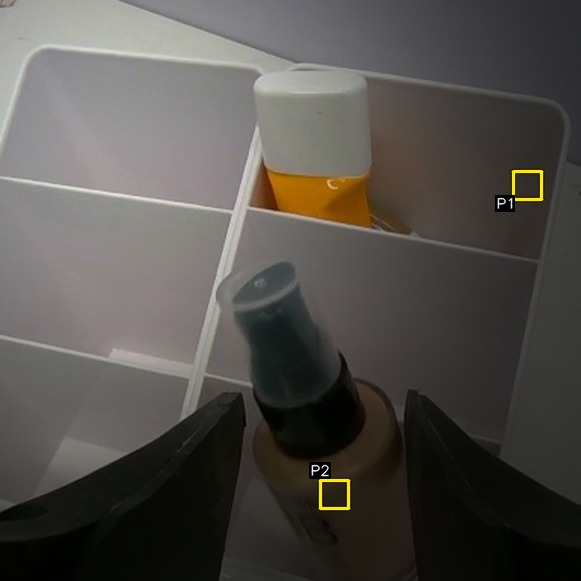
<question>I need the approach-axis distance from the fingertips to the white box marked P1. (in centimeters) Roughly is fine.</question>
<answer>9 centimetres.</answer>
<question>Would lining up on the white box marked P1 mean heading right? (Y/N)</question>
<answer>Y.</answer>
